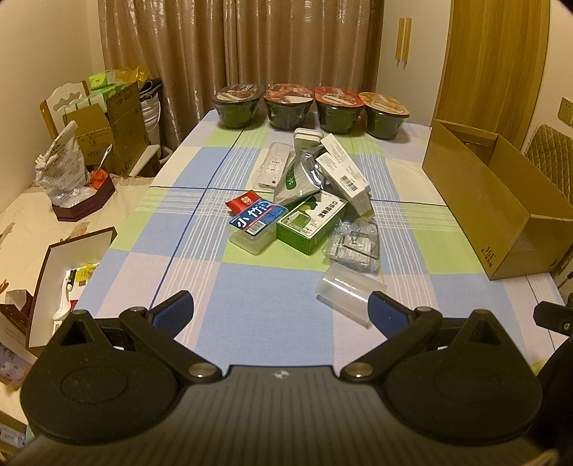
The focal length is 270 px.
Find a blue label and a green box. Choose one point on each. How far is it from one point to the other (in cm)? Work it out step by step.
Blue label: at (263, 212), depth ~ 38.1 cm
Green box: at (307, 225), depth ~ 36.3 cm
Difference across the image ~ 6.3 cm
Depth difference = 38.1 - 36.3 = 1.8 cm
Straight-line distance = sqrt(difference across the image**2 + depth difference**2) = sqrt(6.3**2 + 1.8**2) = 6.6 cm
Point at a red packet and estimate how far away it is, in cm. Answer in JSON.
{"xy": [237, 204], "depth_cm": 41.3}
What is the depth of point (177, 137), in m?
1.66
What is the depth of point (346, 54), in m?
1.31
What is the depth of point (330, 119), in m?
0.64
